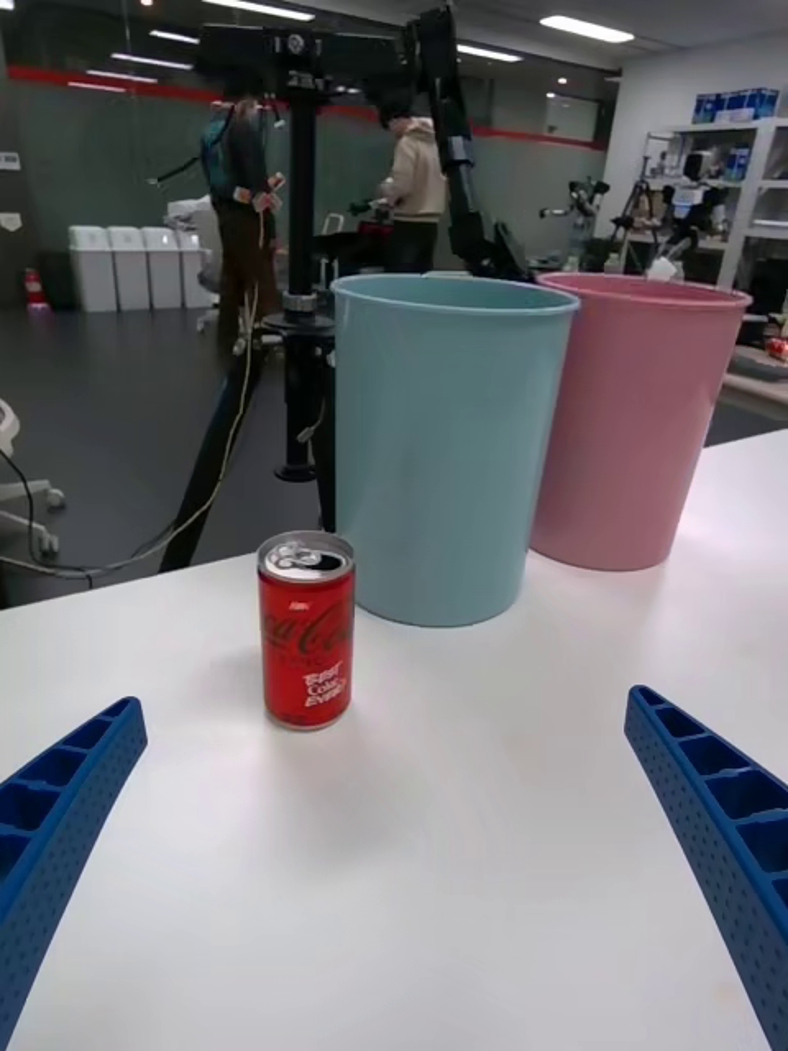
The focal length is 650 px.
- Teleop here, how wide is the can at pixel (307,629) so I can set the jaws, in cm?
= 4.9
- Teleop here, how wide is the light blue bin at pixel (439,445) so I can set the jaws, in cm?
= 14.4
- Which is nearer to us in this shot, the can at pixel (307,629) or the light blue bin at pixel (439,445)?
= can
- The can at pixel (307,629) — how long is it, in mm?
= 113
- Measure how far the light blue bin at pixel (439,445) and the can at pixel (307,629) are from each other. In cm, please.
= 14.0
